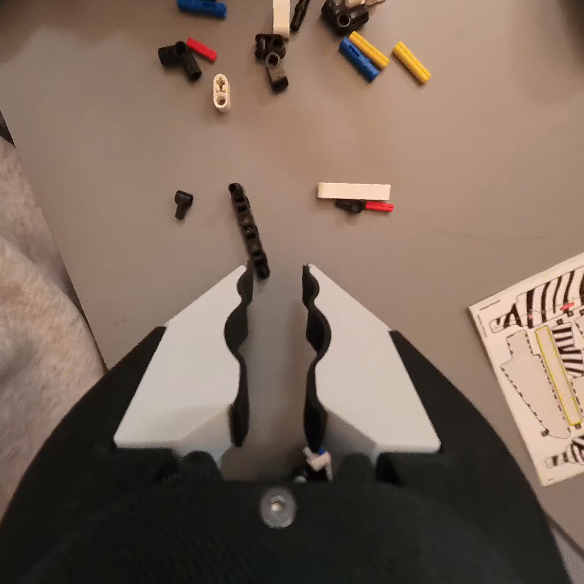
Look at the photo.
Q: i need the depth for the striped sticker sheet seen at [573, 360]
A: That's 7.8 in.
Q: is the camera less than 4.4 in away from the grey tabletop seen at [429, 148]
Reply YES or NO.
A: NO
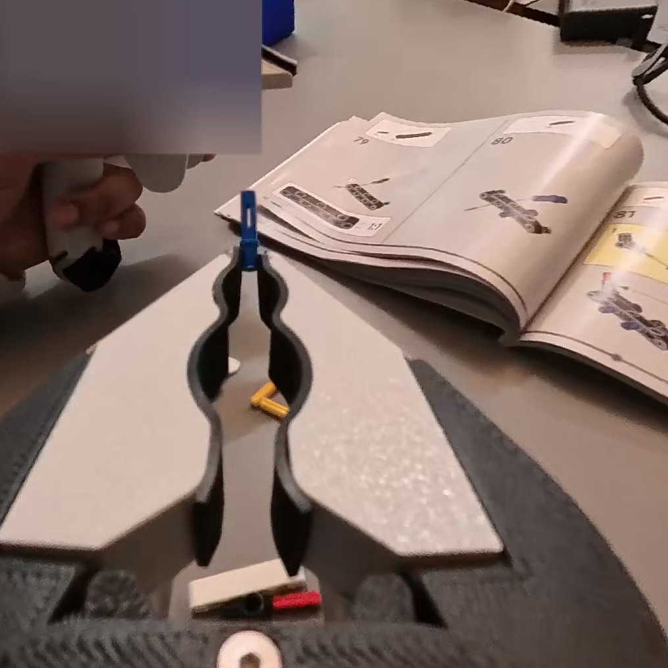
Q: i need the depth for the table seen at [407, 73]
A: That's 16.8 in.
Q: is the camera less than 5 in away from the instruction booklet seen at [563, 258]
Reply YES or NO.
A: NO
